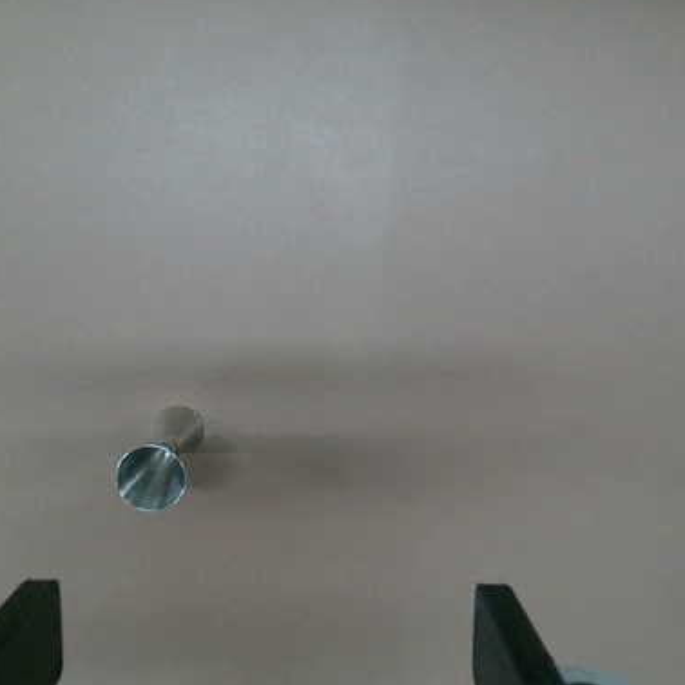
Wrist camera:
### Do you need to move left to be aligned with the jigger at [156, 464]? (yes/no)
Yes.

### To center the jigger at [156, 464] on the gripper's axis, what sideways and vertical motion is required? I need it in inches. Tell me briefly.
It's 4.0 in to the left and 2.3 in down.

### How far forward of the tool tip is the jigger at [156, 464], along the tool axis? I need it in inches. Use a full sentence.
The axial distance from the jaws to the jigger at [156, 464] is 12.6 in.

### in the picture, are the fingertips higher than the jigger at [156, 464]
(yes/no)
No.

